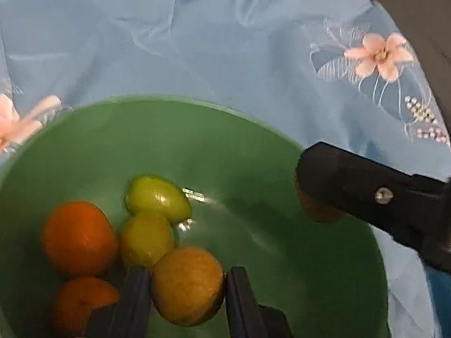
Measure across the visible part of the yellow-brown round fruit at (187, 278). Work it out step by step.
True span: about 2.7 cm
Edges: (187, 245), (187, 326)
Apparent span = 326 - 245 = 81 px
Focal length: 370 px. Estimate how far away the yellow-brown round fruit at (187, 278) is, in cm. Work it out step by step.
Depth = focal length * true span / apparent span = 370 * 2.7 / 81 = 12.3 cm
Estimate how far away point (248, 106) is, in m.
0.402
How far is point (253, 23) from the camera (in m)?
0.559
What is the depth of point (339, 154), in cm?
11.4
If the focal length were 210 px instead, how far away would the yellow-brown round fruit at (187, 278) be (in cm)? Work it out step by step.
Depth = focal length * true span / apparent span = 210 * 2.7 / 81 = 7.0 cm
